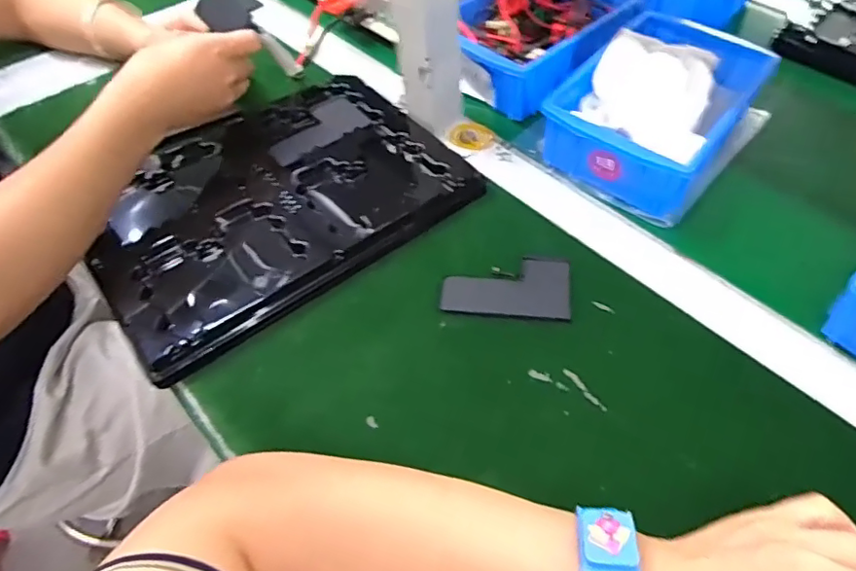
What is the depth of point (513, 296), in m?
0.413
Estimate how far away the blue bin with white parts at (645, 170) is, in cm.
49.5
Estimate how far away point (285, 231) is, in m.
0.457
